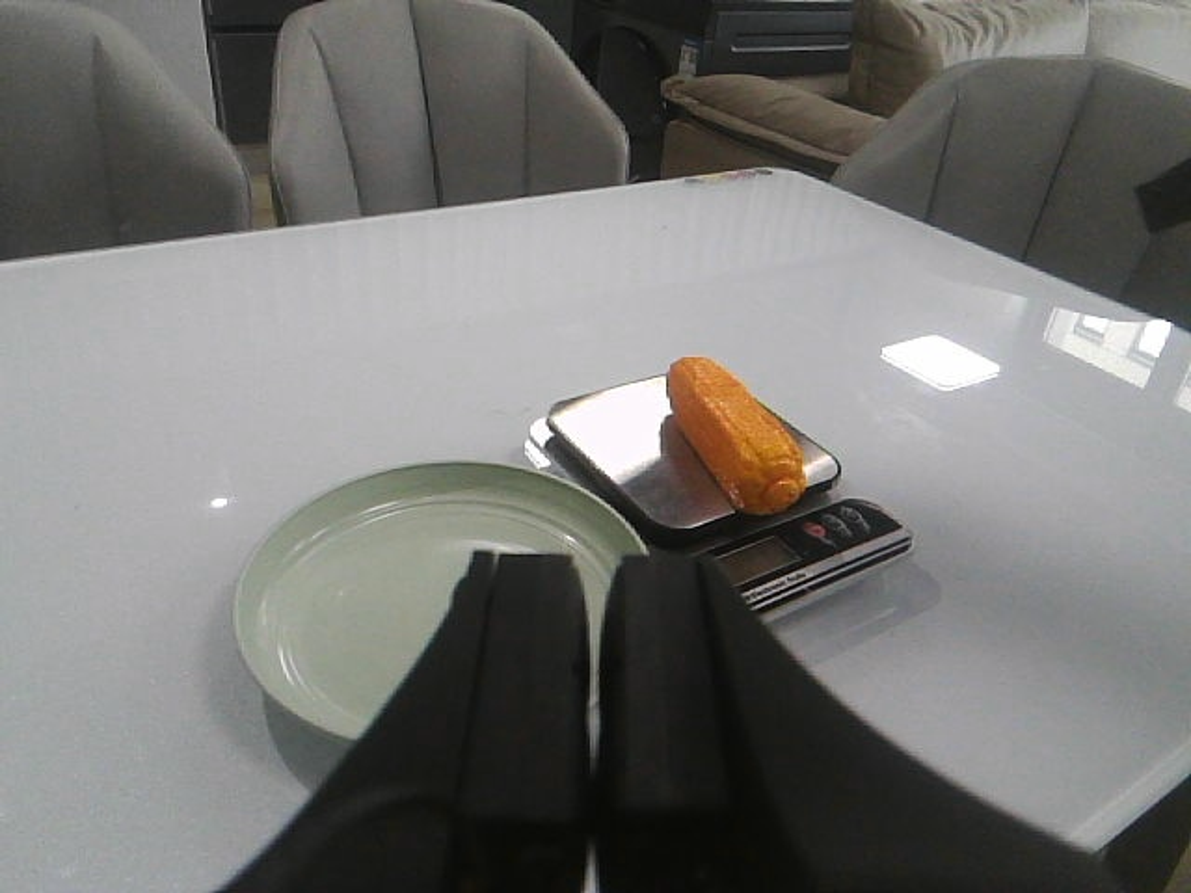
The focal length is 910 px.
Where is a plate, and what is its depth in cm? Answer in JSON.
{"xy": [298, 653], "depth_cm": 41.5}
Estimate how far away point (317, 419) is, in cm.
60.9
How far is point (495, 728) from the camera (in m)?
0.080
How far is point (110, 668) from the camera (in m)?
0.417
